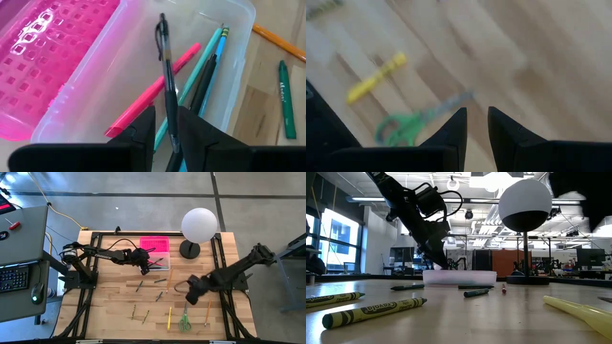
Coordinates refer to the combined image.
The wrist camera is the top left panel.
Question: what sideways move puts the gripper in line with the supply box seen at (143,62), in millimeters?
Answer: left by 23 mm

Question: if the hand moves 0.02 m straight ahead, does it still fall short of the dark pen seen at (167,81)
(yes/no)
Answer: yes

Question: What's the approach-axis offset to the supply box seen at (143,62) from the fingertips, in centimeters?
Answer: 7.8 cm

